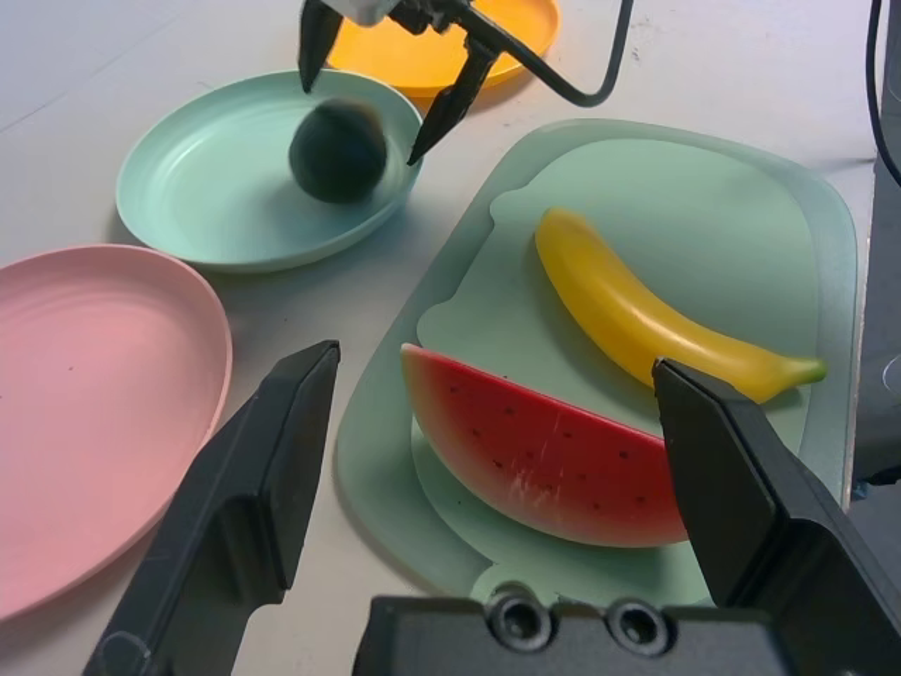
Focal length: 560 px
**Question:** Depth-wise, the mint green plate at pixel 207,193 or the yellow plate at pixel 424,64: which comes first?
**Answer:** mint green plate

